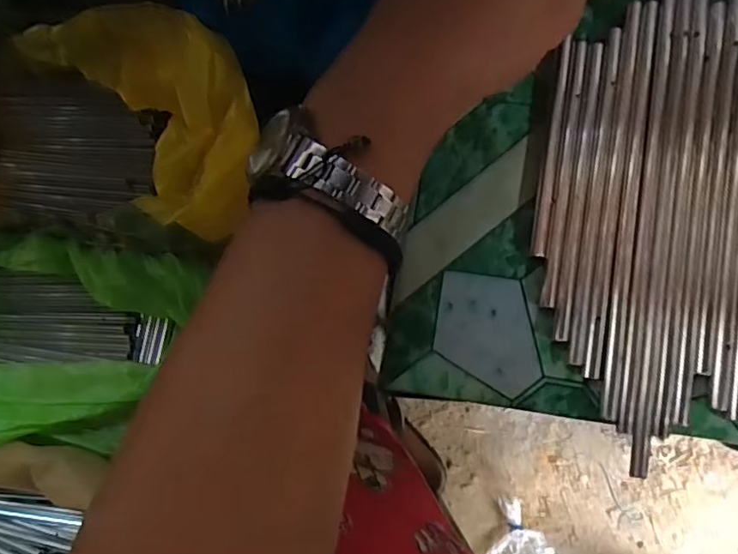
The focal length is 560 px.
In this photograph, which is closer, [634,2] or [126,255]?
[634,2]

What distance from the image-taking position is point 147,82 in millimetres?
379

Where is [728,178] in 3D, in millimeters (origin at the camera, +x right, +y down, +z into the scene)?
(144, -39, 241)

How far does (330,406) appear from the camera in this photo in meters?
0.197

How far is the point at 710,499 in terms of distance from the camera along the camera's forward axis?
0.784 metres

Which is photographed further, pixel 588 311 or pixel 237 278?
pixel 588 311

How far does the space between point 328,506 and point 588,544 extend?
2.375 ft

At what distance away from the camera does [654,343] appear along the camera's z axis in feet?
0.761

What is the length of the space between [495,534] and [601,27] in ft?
2.338

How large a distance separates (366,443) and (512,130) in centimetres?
16.9

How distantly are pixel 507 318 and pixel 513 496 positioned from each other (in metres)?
0.642

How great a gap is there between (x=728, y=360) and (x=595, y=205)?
0.257 ft

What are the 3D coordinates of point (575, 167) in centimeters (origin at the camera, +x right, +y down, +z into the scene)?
(8.6, -4.5, 24.6)

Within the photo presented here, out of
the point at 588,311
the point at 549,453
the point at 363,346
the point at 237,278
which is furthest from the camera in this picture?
the point at 549,453

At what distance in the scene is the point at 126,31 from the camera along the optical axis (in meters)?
0.366

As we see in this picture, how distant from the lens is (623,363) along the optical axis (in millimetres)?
232

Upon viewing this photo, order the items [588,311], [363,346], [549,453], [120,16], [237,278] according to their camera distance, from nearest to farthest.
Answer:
1. [237,278]
2. [363,346]
3. [588,311]
4. [120,16]
5. [549,453]

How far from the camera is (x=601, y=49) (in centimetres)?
25.1

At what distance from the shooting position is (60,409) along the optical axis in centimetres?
35.5

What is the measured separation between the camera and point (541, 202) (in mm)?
245

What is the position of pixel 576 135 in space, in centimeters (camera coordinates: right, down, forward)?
(8.6, -5.9, 24.7)

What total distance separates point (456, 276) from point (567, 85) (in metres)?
0.093
